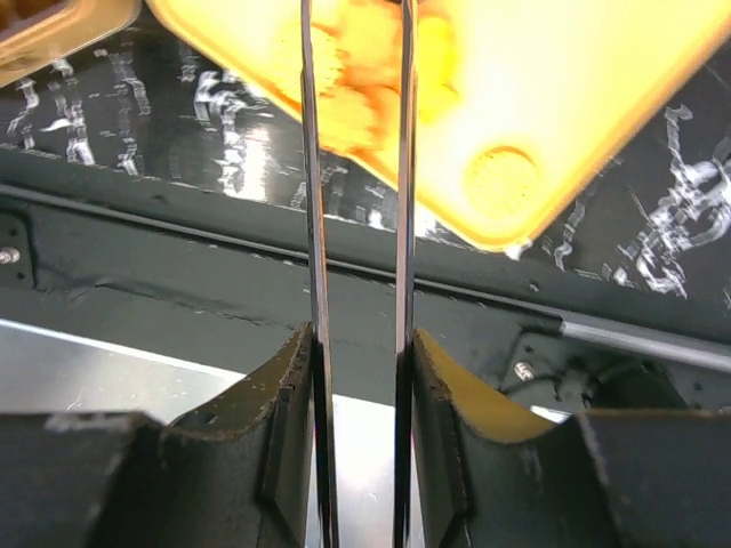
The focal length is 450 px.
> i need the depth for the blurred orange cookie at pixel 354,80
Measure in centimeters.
Approximately 28.6 centimeters
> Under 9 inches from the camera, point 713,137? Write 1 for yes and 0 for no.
0
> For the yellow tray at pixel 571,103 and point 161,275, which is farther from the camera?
Point 161,275
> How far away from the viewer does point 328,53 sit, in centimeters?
Approximately 27.9 centimeters
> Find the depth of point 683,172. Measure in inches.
Approximately 11.8 inches
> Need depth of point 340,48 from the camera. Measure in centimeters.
Approximately 27.7 centimeters
